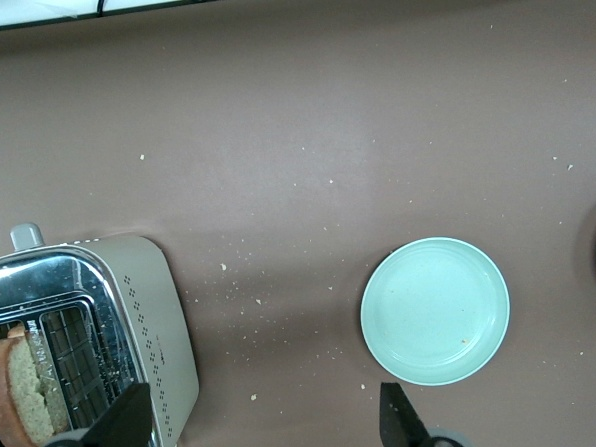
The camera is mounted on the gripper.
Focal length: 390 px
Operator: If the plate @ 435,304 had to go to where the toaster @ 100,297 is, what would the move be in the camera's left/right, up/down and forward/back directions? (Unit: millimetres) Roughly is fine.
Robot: left: 361 mm, up: 36 mm, back: 192 mm
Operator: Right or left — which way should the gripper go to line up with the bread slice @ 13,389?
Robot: left
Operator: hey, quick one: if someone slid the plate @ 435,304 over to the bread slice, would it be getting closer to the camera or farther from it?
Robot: closer
